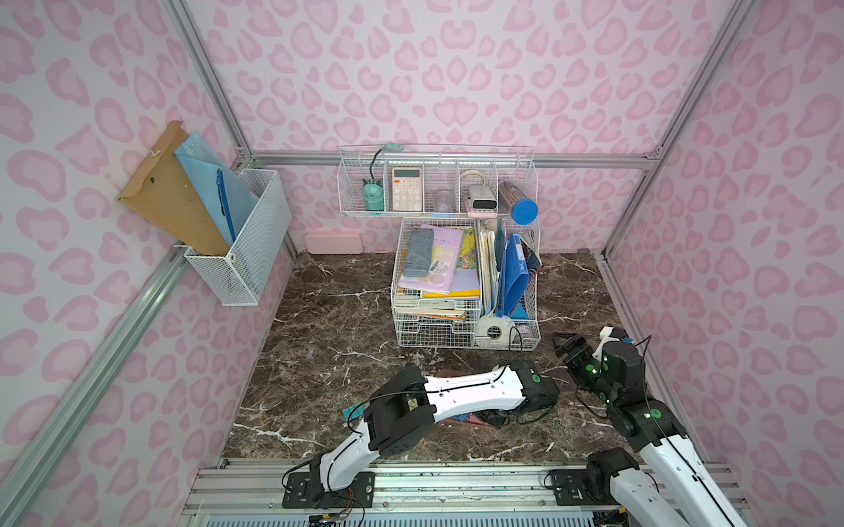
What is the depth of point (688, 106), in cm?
83.8
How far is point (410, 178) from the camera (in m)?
0.971
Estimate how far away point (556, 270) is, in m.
1.181
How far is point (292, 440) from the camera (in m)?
0.825
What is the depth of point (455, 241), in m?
0.947
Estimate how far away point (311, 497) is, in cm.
63.6
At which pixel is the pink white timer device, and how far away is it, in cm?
(483, 204), 90.1 cm
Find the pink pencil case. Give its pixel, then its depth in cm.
(314, 243), 120.3 cm
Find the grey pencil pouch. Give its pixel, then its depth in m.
(420, 249), 0.896 m
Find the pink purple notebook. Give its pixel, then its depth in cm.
(448, 241), 95.3 cm
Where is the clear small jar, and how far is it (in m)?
(444, 200), 0.969 m
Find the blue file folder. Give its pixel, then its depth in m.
(514, 271), 0.914 m
